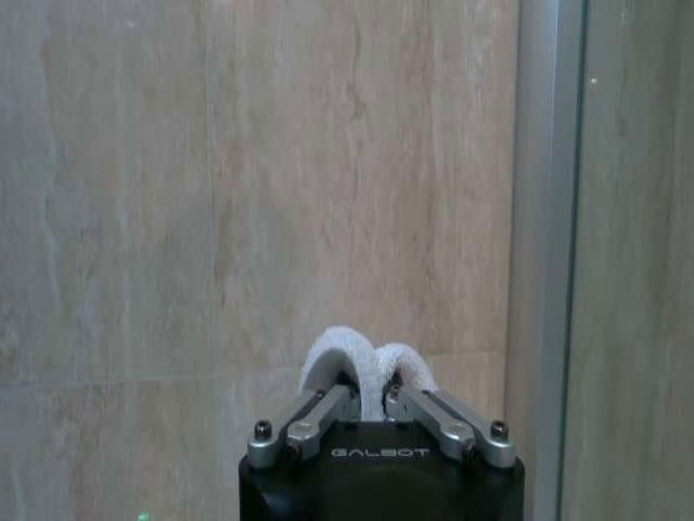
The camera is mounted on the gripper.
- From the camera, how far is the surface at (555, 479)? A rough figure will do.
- About 25 cm.
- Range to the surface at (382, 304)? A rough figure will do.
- Close to 26 cm.
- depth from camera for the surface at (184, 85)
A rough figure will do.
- It's about 23 cm away.
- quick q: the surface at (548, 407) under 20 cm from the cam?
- no
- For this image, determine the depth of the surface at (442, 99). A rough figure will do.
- It's about 26 cm away.
